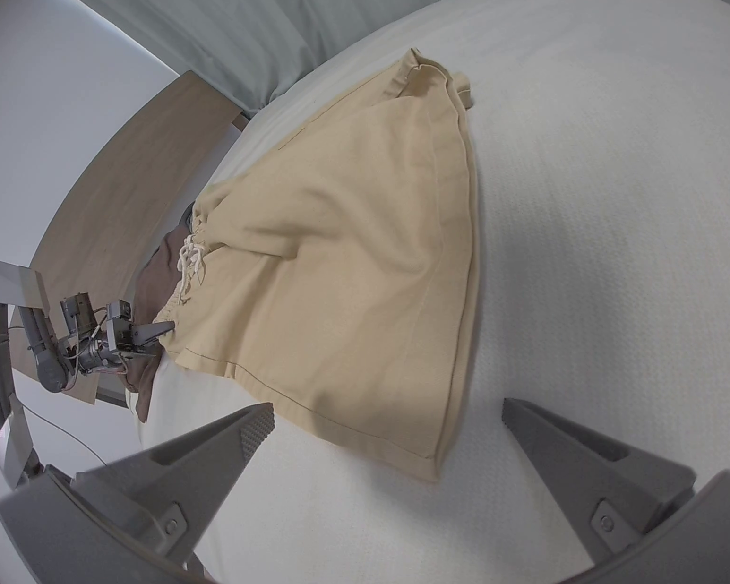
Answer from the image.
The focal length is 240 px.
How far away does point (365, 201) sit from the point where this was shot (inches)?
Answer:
Close to 5.5 inches.
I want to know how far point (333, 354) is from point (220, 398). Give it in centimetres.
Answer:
approx 14.3 centimetres
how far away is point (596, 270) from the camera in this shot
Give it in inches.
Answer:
Somewhere near 2.7 inches.
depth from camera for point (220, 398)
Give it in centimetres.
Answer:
Maybe 19.6 centimetres.
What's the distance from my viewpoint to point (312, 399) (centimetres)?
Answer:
The camera is 13.0 centimetres from point (312, 399).
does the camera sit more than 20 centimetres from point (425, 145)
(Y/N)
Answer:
N.
